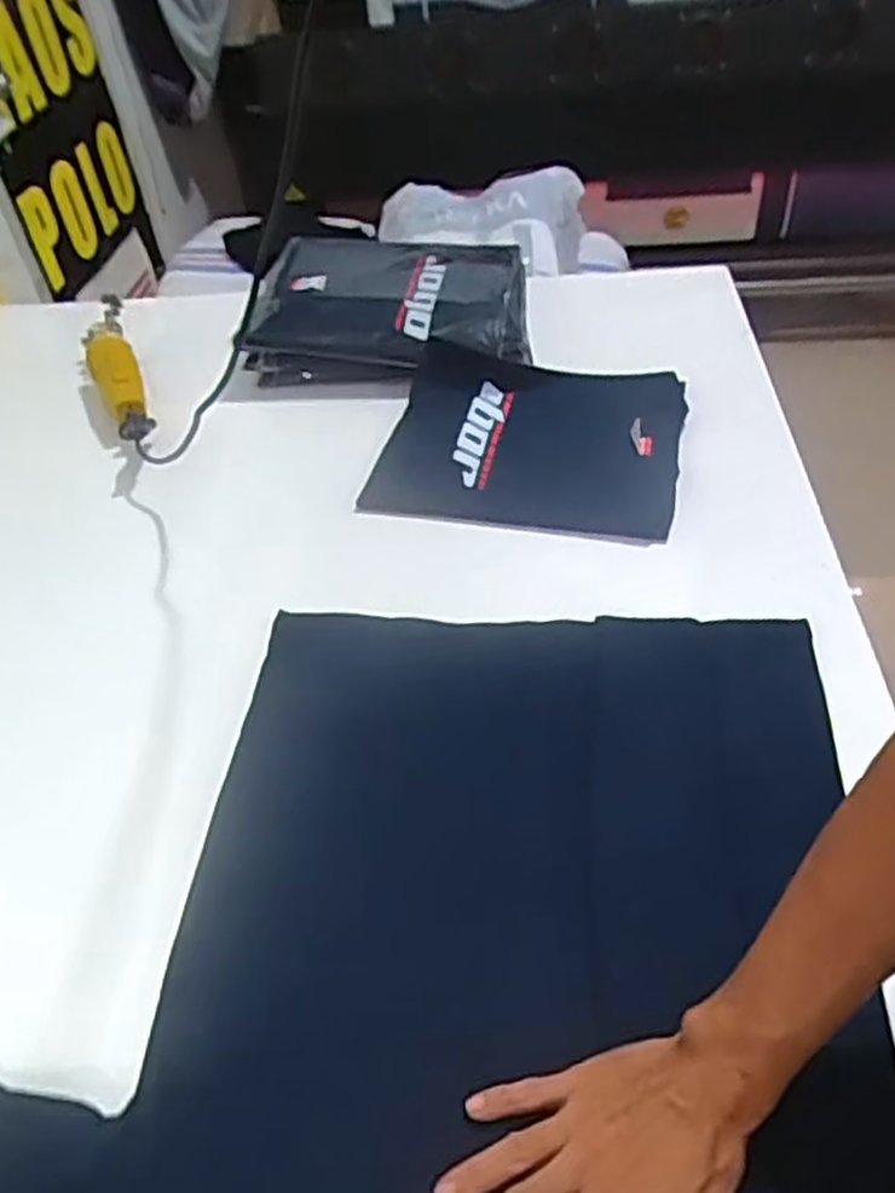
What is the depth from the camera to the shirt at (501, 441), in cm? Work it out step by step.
Edge pixels: (390, 433), (680, 468)
True size parallel to the image plane ≈ 33.3 cm
Size in pixels = √((680 - 390)² + (468 - 433)²) = 292 px
Focal length ≈ 870 px
Depth = focal length × true size / size in pixels = 870 × 33.3 / 292 = 99.2 cm
